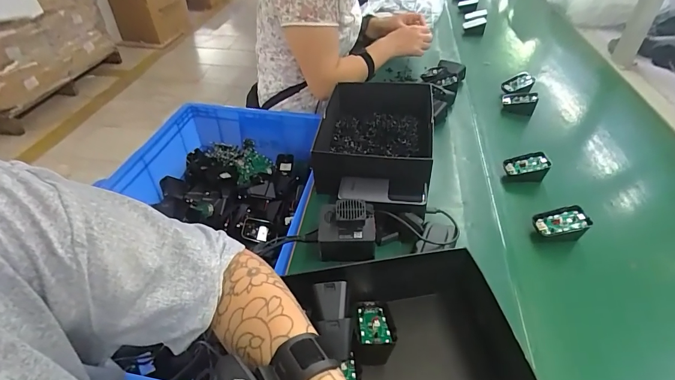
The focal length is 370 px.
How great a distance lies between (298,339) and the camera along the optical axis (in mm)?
274

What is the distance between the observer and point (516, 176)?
0.64 metres

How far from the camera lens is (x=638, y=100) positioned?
103.9cm

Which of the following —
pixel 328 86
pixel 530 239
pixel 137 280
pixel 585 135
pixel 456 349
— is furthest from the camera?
pixel 585 135

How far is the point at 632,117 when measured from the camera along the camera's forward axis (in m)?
1.08

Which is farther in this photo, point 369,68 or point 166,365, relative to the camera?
point 369,68

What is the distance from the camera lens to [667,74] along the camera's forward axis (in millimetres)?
1017

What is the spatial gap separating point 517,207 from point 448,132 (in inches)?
8.21

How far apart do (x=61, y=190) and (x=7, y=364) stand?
93 mm

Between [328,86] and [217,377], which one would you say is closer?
[217,377]

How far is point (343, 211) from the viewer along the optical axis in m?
0.52

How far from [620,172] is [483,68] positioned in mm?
611

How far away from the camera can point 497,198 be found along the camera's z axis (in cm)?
63.2

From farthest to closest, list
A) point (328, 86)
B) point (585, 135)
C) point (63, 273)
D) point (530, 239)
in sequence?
1. point (585, 135)
2. point (328, 86)
3. point (530, 239)
4. point (63, 273)

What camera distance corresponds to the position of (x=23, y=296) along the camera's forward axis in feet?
0.64

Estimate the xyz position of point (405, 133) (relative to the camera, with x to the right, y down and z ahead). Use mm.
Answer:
(127, -106, 696)

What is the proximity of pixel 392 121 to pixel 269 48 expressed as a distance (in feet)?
1.27

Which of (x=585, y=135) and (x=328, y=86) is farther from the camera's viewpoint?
(x=585, y=135)

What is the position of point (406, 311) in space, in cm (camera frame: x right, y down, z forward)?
(8.5, 14.9, 45.6)

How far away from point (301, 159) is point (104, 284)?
28.77 inches

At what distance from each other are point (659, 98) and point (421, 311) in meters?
1.06

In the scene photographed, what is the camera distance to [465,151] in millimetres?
711

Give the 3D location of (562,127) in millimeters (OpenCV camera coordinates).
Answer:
(481, -134, 799)
